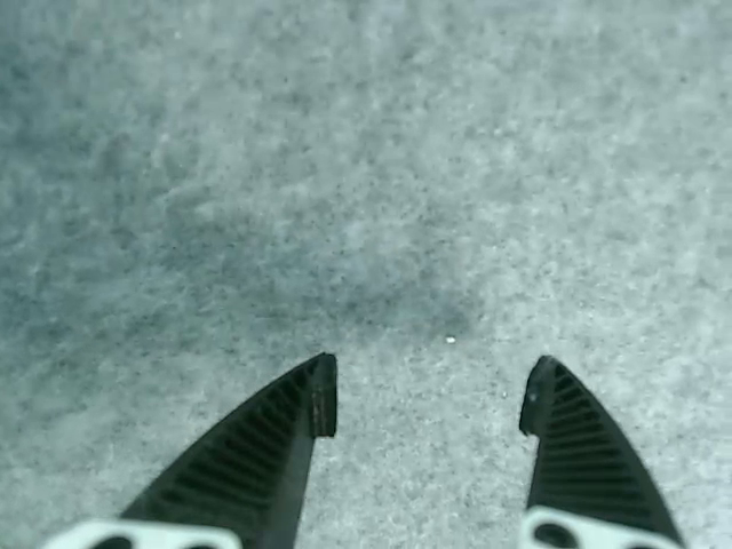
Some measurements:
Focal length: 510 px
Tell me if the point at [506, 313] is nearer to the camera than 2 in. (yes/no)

no

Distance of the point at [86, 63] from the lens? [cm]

about 12.2 cm

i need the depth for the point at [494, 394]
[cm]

about 14.5 cm

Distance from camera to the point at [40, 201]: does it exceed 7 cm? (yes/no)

yes

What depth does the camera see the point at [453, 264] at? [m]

about 0.136 m

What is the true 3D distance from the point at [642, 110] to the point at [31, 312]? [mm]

about 164 mm

